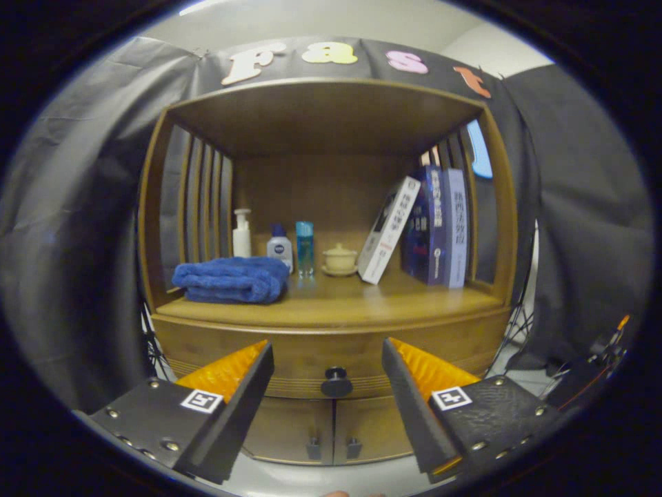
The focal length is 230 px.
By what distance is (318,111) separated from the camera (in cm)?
34.1

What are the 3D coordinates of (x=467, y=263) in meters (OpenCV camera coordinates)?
(0.258, 0.029, 0.370)

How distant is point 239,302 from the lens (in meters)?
0.310

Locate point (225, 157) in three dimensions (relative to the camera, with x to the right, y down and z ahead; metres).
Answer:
(-0.283, -0.288, 0.520)

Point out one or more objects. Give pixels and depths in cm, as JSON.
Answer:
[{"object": "countertop", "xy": [359, 297], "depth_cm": 34.4}, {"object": "small white bottle", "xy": [280, 250], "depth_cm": 52.6}, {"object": "little lidded cup", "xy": [340, 259], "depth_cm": 49.0}, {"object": "drawer", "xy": [332, 359], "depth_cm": 24.5}, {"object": "white book", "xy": [389, 231], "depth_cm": 42.4}, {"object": "wooden cabinet", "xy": [159, 207], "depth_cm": 27.2}]

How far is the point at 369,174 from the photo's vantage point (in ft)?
1.937

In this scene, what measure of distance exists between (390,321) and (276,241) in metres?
0.356

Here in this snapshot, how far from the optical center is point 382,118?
363mm

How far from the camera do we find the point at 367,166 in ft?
1.932

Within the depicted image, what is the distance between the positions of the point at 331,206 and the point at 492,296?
17.89 inches

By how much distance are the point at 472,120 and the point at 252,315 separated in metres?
0.540

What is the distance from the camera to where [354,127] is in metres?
0.412

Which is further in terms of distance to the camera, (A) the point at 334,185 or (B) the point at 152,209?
(A) the point at 334,185

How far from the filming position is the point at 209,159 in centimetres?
42.9

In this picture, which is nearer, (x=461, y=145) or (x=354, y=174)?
(x=461, y=145)

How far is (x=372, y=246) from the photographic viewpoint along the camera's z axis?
1.559 feet

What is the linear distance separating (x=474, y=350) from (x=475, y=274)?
0.537 ft

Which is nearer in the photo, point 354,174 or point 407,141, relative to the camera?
point 407,141
